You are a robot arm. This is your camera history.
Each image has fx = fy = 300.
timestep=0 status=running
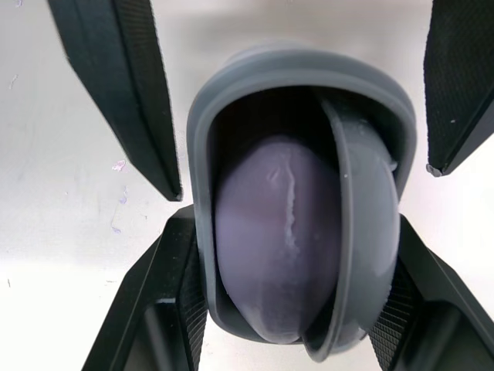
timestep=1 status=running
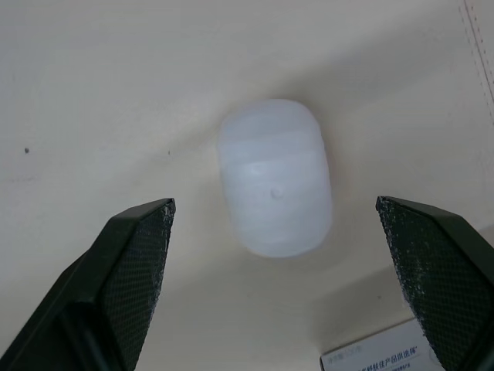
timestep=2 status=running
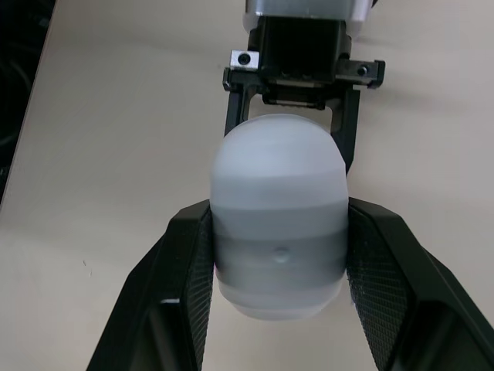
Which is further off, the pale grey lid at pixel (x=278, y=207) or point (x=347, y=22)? point (x=347, y=22)
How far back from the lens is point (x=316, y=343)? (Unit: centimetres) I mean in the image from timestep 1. 14.2
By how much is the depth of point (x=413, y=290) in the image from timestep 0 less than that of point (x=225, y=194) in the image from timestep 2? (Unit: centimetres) 2.3
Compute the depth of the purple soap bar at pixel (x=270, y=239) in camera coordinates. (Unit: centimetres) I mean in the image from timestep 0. 5.5
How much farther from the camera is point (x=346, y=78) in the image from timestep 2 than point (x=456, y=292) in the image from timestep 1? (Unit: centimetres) 8.2
